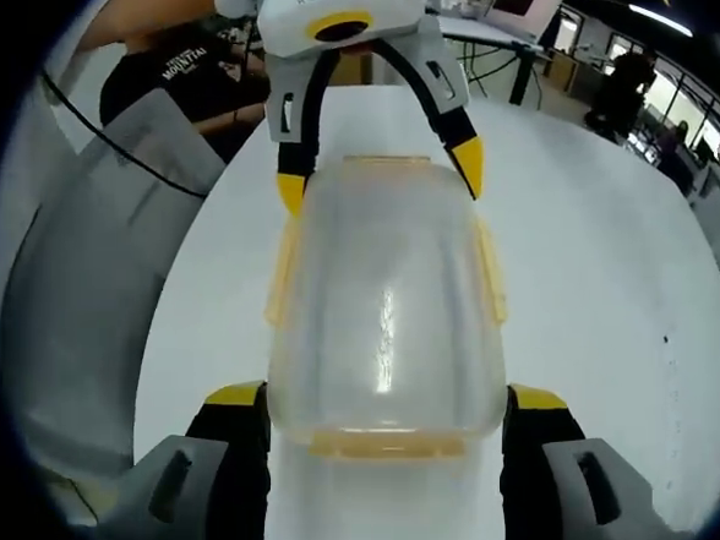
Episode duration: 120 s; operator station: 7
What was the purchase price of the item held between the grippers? The price cannot be determined from the photo.
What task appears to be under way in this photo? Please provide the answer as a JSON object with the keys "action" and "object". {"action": "gripping or handling with robotic grippers", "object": "translucent plastic container with yellowish clips"}
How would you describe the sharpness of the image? Somewhat soft and slightly blurry
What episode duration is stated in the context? 120 s
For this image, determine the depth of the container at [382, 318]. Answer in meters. about 0.110 metres
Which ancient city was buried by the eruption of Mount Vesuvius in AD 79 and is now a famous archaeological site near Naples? Pompeii
